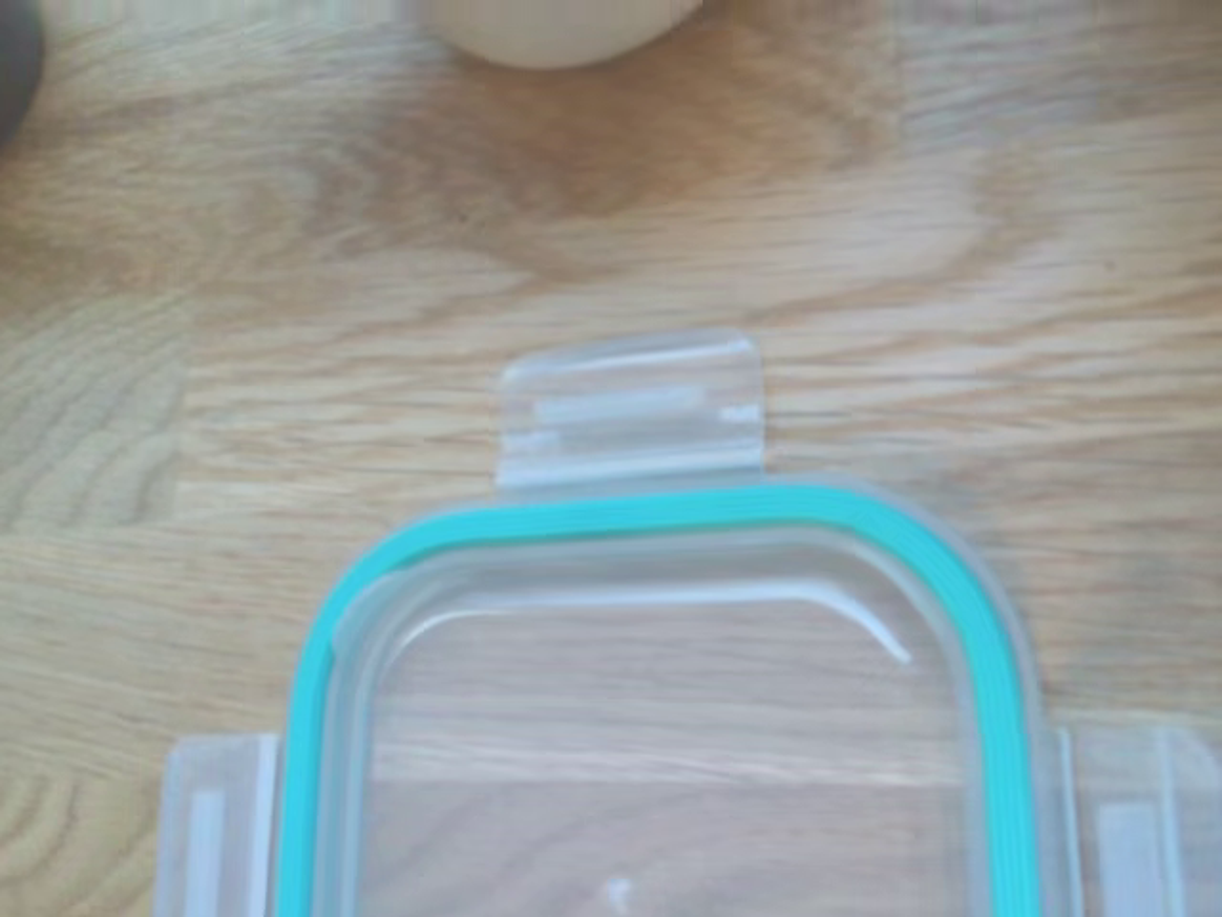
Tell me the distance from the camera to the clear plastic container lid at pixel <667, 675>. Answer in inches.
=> 7.5 inches
